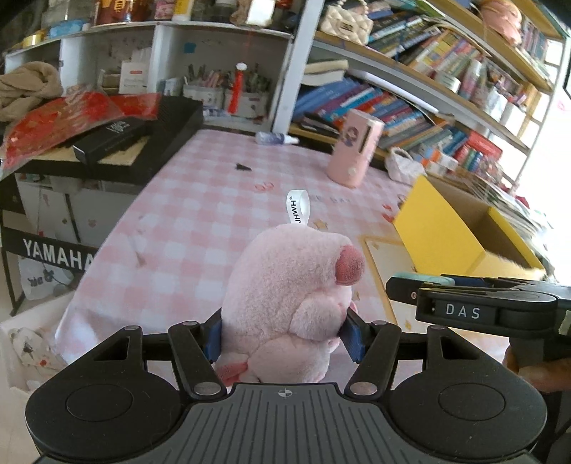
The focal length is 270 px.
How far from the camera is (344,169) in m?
0.556

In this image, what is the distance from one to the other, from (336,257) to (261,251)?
0.034 metres

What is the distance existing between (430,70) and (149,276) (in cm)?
91.3

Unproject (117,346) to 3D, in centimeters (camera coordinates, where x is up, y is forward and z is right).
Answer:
(-3.5, 7.5, -5.9)

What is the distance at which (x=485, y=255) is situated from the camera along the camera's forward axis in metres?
0.270

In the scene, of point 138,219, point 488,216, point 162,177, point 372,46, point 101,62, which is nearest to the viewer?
point 138,219

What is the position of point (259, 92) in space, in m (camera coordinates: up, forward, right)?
(0.506, 0.771, -0.090)

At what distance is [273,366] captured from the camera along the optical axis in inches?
4.26

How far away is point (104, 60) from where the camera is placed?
0.683 metres

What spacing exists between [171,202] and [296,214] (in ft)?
0.980

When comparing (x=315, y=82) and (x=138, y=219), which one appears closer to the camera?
(x=138, y=219)

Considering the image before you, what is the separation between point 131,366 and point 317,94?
80.8cm

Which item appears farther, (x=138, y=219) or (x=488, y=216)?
(x=488, y=216)

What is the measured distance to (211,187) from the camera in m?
0.438

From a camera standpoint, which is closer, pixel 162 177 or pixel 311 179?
pixel 162 177

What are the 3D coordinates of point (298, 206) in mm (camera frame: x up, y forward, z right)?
(22, 147, 6)

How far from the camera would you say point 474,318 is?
111 mm

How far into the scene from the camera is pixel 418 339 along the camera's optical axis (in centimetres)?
8.6

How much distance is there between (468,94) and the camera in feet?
2.035

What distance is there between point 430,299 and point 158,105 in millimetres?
722

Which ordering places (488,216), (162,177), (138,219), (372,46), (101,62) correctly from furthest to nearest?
1. (101,62)
2. (372,46)
3. (488,216)
4. (162,177)
5. (138,219)

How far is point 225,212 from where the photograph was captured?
39.3cm

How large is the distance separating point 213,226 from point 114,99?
0.553 meters
